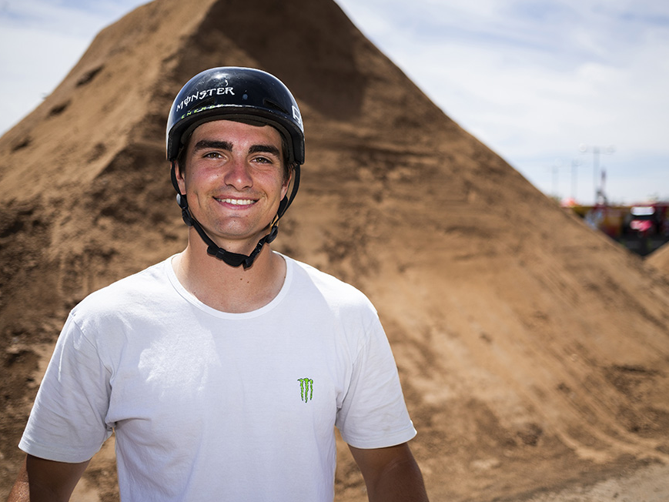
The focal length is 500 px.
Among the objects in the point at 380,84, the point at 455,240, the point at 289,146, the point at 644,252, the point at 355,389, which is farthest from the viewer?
the point at 644,252

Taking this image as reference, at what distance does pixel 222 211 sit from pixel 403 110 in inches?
398

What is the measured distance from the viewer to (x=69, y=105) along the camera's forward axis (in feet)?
37.2

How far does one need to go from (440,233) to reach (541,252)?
7.75ft

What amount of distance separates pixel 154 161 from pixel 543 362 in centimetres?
726

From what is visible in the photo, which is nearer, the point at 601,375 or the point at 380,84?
the point at 601,375

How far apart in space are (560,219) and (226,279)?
442 inches

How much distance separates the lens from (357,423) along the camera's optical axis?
81.2 inches

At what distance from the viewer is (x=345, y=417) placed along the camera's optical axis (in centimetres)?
211

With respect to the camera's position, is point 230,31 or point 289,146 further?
point 230,31

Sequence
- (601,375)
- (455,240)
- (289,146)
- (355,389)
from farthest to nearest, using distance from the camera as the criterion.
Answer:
(455,240), (601,375), (289,146), (355,389)

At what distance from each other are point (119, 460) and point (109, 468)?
11.9 ft

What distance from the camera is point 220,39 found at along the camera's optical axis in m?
10.4

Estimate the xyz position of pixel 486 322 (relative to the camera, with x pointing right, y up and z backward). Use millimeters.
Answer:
(2630, -1227, -8518)

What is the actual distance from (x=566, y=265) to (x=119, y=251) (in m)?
8.54

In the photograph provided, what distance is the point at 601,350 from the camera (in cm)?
867

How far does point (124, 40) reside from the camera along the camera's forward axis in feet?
41.3

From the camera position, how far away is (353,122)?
10771 mm

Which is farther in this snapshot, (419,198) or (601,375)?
(419,198)

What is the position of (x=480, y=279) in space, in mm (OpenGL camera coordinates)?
(2755, -529, -9301)

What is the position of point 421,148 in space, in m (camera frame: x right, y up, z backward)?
(1.95, 2.30, -11.07)

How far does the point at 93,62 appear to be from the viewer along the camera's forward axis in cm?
1347

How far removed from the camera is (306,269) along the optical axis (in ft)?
7.46
